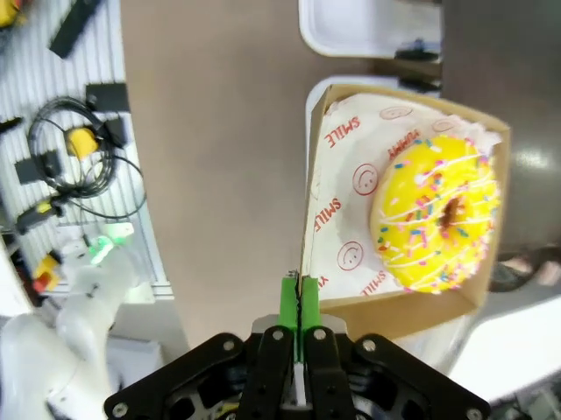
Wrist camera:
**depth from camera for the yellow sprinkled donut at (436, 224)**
about 0.142 m

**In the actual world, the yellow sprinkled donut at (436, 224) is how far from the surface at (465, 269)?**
about 0.037 m

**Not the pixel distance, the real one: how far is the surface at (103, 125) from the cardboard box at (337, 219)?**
about 0.514 m

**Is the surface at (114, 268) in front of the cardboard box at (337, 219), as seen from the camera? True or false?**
false

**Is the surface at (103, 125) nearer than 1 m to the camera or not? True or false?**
true

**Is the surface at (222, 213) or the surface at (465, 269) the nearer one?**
the surface at (465, 269)

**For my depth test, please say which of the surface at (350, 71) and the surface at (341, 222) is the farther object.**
the surface at (350, 71)

